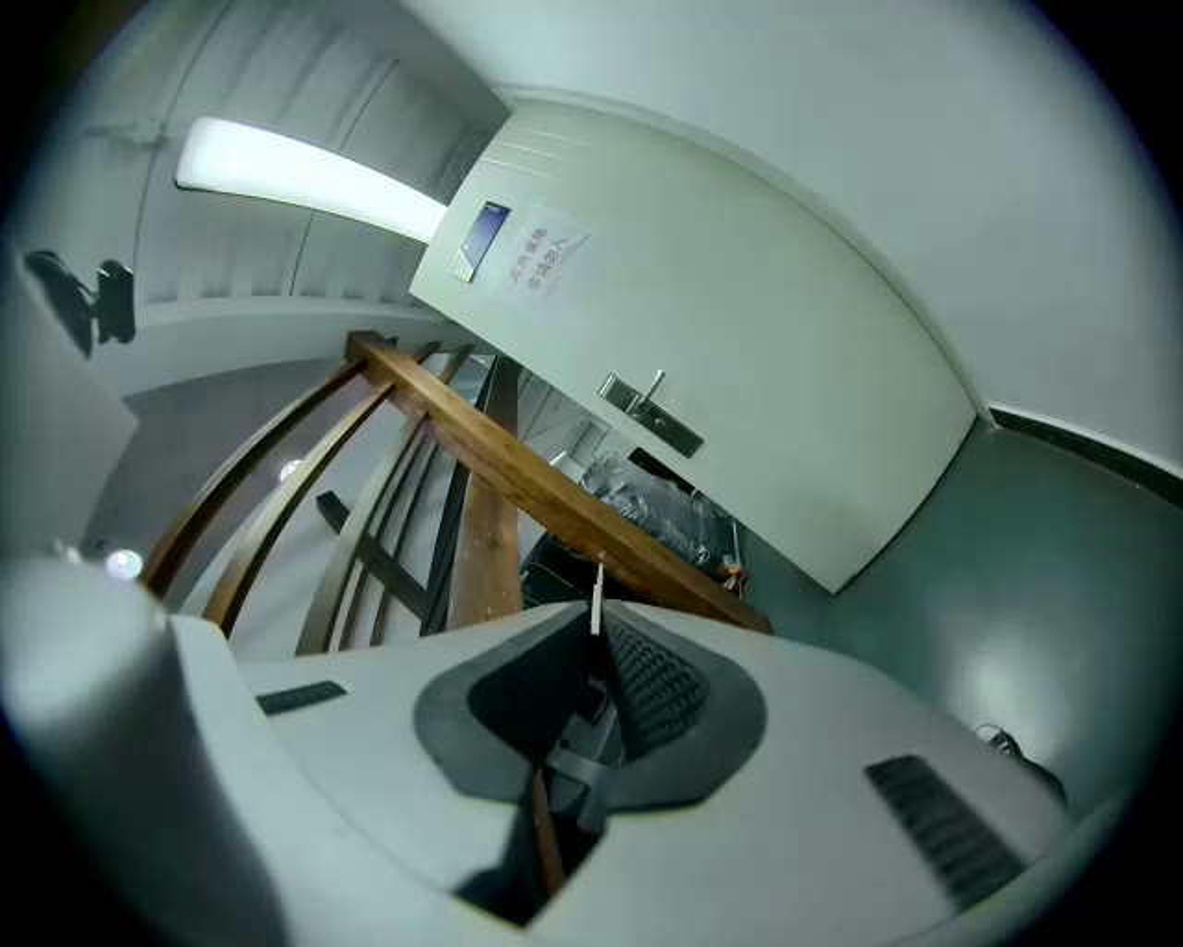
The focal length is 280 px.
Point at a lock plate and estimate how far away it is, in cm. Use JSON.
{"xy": [651, 409], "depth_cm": 80.7}
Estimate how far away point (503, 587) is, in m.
0.75
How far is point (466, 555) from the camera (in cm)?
76.2
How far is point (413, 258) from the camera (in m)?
1.23
